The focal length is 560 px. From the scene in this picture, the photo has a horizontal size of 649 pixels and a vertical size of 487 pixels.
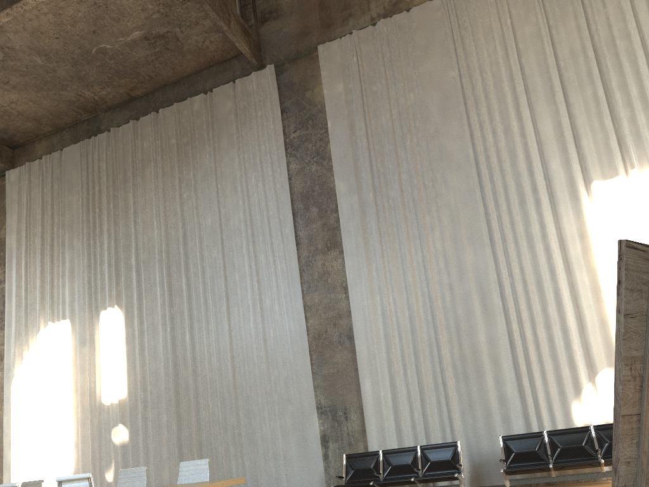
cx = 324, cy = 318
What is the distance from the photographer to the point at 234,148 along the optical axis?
11.4 m

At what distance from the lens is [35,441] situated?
479 inches

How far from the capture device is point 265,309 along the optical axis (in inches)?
417

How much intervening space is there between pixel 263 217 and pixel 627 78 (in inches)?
258

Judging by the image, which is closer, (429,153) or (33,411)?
(429,153)

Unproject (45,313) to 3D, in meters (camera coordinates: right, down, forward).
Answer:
(-6.43, -0.12, 12.85)

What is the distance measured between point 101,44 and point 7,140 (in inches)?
178

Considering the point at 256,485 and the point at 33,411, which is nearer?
the point at 256,485

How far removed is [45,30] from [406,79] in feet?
22.9

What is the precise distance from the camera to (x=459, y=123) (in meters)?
9.66

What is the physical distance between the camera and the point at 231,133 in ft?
37.9

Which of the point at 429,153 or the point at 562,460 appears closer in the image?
the point at 562,460

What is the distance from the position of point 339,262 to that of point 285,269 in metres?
1.04

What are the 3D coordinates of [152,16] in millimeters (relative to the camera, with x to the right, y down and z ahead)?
(-3301, -5792, 10685)

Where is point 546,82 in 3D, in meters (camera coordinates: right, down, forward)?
(3.67, -3.91, 9.20)

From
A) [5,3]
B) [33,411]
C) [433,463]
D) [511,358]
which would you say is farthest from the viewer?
[33,411]

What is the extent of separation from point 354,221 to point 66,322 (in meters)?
6.98

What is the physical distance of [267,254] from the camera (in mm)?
10747

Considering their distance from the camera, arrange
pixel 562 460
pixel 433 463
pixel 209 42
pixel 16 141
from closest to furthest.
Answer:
pixel 562 460 < pixel 433 463 < pixel 209 42 < pixel 16 141

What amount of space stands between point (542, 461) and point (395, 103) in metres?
6.68

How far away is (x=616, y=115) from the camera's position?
8.64m

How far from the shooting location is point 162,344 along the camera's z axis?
1135 cm

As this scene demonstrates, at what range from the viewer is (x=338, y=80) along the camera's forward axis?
10.7 meters
